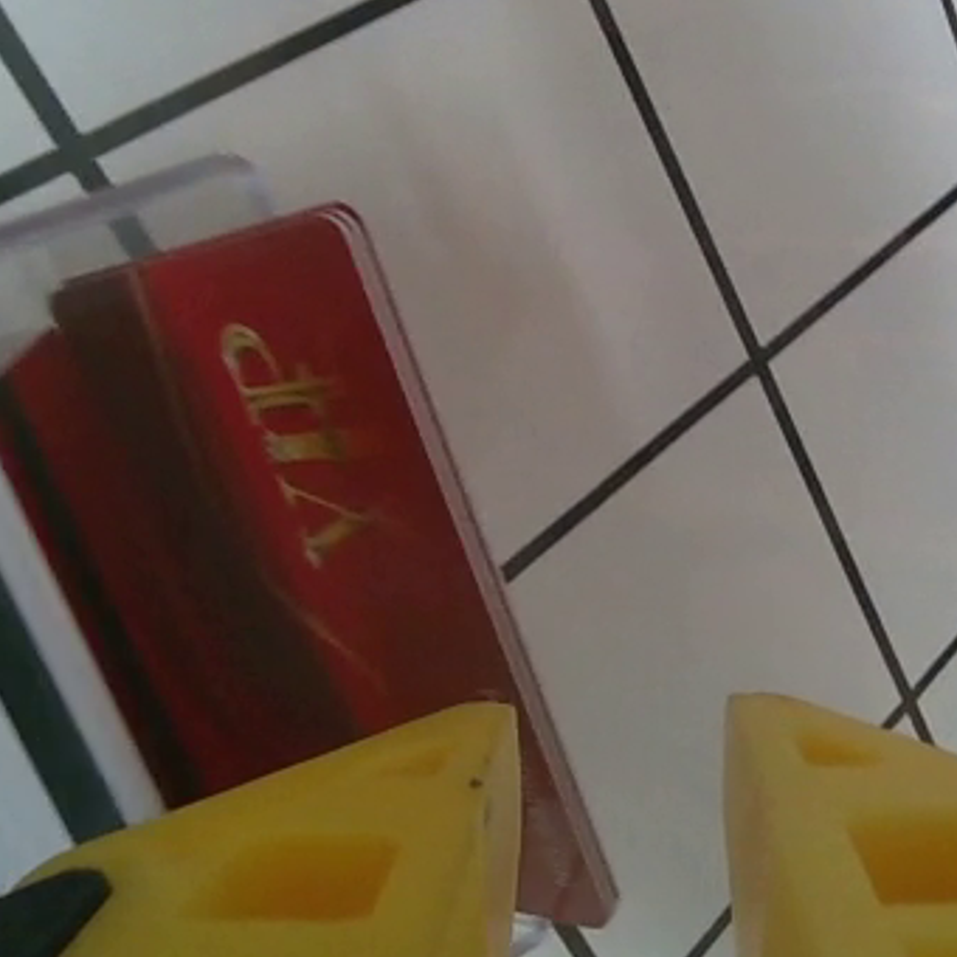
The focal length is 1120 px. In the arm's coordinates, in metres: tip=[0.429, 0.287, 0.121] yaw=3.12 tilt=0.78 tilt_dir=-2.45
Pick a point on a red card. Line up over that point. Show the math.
Red card: at (263, 533)
Where the gripper would land: (443, 677)
Gap right in the image: about -0.012 m
Gap up in the image: about 0.014 m
Image right, in the arm's axes = (cos(yaw), sin(yaw)) = (cos(3.12), sin(3.12)) = (-1.000, 0.022)
Image up, in the arm's axes = (-sin(yaw), cos(yaw)) = (-0.022, -1.000)
Move = gap right * image right + gap up * image up = -0.012 * (-1.000, 0.022) + 0.014 * (-0.022, -1.000) = (0.012, -0.014) m
Target = tip + move = (0.429, 0.287) + (0.012, -0.014) = (0.441, 0.273) m
Distance to move = sqrt(0.012^2 + (-0.014)^2) = 0.018 m
Already lined up (within 0.02 m)? 0.018 < 0.02, so yes
